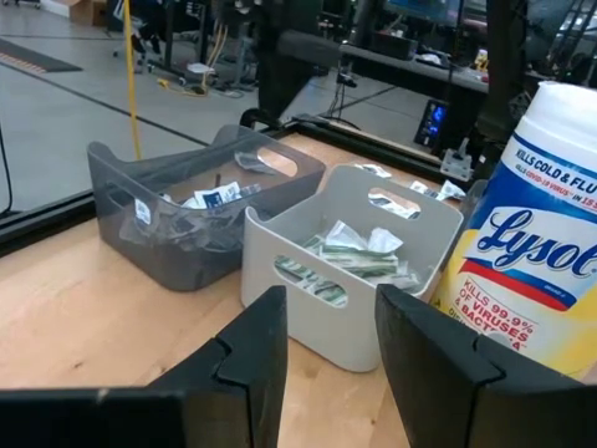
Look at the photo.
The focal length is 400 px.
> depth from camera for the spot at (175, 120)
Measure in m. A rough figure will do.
2.88 metres
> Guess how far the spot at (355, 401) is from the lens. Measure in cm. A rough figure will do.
27 centimetres
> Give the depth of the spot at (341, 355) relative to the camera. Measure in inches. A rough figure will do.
11 inches
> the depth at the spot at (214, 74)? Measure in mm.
4001 millimetres
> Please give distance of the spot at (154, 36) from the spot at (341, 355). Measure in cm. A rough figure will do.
447 centimetres
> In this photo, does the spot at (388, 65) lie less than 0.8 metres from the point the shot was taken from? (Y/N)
N
